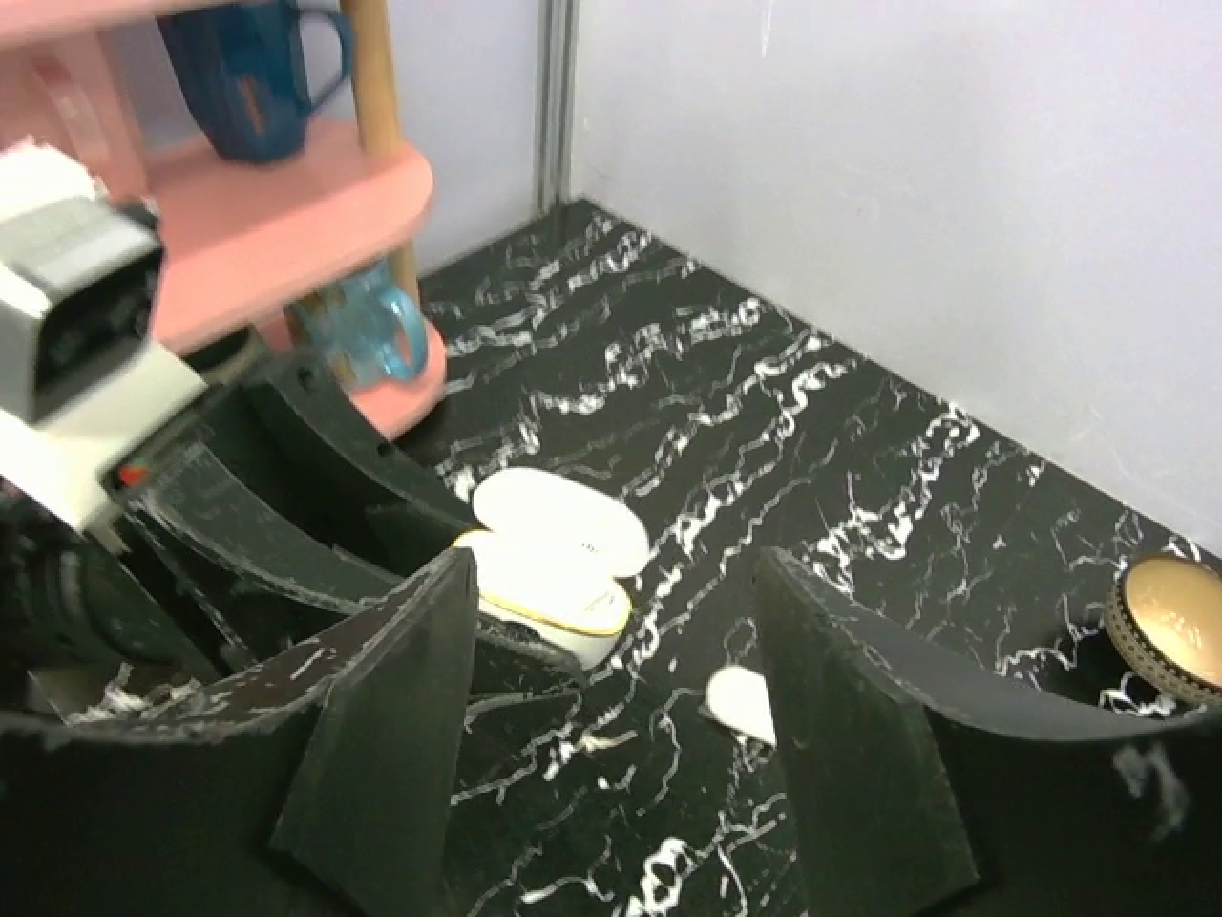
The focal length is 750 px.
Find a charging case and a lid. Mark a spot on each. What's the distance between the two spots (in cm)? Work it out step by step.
Charging case: pixel (554, 549), depth ≈ 21.6 cm
Lid: pixel (531, 505), depth ≈ 21.8 cm
Difference in the image plane ≈ 1.4 cm
Depth difference = 21.8 - 21.6 = 0.2 cm
Straight-line distance = √(difference in the image plane² + depth difference²) = √(1.4² + 0.2²) = 1.4 cm
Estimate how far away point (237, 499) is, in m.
0.19
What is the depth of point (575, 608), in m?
0.20
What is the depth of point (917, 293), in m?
0.70
